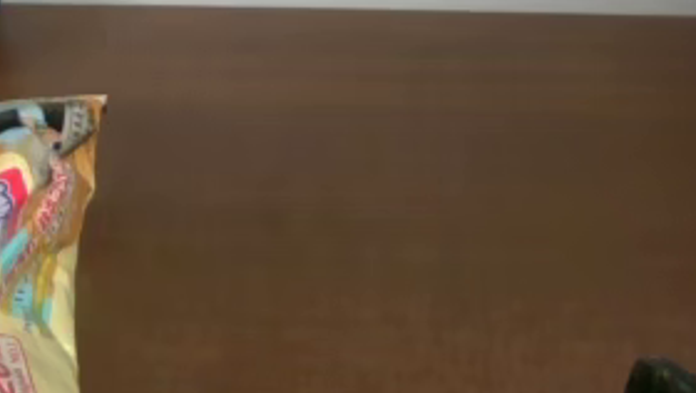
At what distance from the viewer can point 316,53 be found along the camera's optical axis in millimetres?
555

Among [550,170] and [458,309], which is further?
[550,170]

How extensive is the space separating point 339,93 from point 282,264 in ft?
0.545

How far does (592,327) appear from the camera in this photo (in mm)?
362

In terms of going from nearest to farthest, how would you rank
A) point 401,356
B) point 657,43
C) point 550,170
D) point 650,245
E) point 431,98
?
point 401,356 < point 650,245 < point 550,170 < point 431,98 < point 657,43

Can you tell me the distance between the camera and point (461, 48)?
22.61 inches

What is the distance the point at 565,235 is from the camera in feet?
1.348

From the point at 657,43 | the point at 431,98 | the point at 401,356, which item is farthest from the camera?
the point at 657,43

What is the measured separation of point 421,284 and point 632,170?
157 mm

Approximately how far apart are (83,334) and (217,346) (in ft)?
0.185

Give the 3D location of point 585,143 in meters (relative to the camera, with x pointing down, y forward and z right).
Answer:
(-0.032, 0.481, 0.132)

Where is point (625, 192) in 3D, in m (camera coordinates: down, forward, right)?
(-0.004, 0.444, 0.141)

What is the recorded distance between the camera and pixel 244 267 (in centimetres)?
37.3

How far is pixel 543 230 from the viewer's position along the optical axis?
16.26 inches

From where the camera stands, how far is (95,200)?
40.4cm

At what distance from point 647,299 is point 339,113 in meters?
0.197

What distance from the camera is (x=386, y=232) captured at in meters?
0.402

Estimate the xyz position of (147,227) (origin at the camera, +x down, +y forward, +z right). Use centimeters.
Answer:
(1.5, 39.1, -9.8)

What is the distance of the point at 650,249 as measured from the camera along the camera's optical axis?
1.336ft

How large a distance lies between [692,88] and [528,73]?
10.0 cm

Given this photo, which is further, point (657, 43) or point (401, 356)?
point (657, 43)

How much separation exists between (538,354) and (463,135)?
166 mm

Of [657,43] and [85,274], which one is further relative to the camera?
[657,43]
